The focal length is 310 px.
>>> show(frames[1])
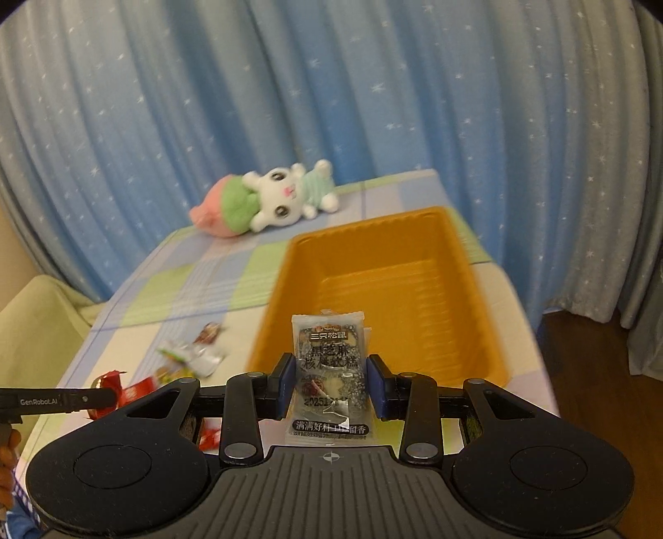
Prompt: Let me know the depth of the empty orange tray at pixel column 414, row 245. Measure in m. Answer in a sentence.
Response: Measured from the camera, the empty orange tray at pixel column 414, row 245 is 0.401m away.

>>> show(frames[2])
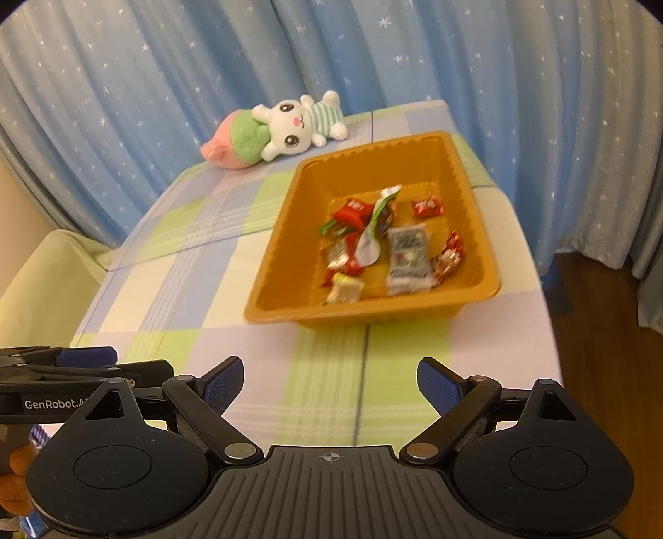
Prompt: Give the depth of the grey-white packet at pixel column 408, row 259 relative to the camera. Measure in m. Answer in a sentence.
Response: The range from the camera to the grey-white packet at pixel column 408, row 259 is 0.298m.

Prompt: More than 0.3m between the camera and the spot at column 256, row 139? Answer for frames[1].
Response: yep

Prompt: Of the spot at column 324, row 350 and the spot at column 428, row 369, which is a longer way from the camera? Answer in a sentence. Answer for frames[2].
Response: Ranking the spot at column 324, row 350 and the spot at column 428, row 369 by depth, the farther comes out as the spot at column 324, row 350.

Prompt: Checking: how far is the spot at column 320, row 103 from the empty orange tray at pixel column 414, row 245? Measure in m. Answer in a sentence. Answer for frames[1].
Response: The Euclidean distance from the spot at column 320, row 103 to the empty orange tray at pixel column 414, row 245 measures 0.542m.

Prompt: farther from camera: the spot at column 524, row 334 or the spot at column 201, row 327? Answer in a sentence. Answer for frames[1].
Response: Of the spot at column 524, row 334 and the spot at column 201, row 327, the more remote from the camera is the spot at column 201, row 327.

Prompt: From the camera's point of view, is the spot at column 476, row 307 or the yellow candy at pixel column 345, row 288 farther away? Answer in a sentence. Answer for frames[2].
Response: Between the yellow candy at pixel column 345, row 288 and the spot at column 476, row 307, the object deeper in the scene is the yellow candy at pixel column 345, row 288.

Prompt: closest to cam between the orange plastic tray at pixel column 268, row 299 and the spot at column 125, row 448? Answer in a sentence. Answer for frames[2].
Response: Out of the orange plastic tray at pixel column 268, row 299 and the spot at column 125, row 448, closest to the camera is the spot at column 125, row 448.

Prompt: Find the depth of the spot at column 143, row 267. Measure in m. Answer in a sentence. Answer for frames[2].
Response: The estimated depth of the spot at column 143, row 267 from the camera is 0.550m.

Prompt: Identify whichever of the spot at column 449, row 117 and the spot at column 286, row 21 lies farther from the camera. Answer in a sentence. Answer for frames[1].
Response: Of the spot at column 449, row 117 and the spot at column 286, row 21, the one with the larger depth is the spot at column 449, row 117.

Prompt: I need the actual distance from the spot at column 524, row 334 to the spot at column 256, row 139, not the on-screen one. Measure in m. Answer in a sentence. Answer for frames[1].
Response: The vector from the spot at column 524, row 334 to the spot at column 256, row 139 has a length of 0.708m.

